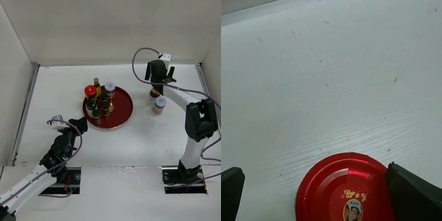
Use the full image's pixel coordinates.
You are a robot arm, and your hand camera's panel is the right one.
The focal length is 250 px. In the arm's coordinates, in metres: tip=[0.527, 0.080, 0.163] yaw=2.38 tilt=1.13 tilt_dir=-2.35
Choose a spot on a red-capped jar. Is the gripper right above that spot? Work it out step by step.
Red-capped jar: at (347, 209)
Where the gripper would land: (314, 172)
Offset right in the picture ≈ 0.019 m
Offset up in the picture ≈ -0.021 m
Picture right, in the arm's axes = (cos(yaw), sin(yaw)) = (cos(2.38), sin(2.38)) = (-0.724, 0.690)
Picture up, in the arm's axes = (-sin(yaw), cos(yaw)) = (-0.690, -0.724)
Move = offset right × picture right + offset up × picture up = 0.019 × (-0.724, 0.690) + (-0.021) × (-0.690, -0.724) = (0.001, 0.028) m
New position = tip + move = (0.527, 0.080) + (0.001, 0.028) = (0.528, 0.108) m
Distance to move = √(0.001² + 0.028²) = 0.028 m
Lined up (within 0.02 m)? 0.028 ≥ 0.02, so no
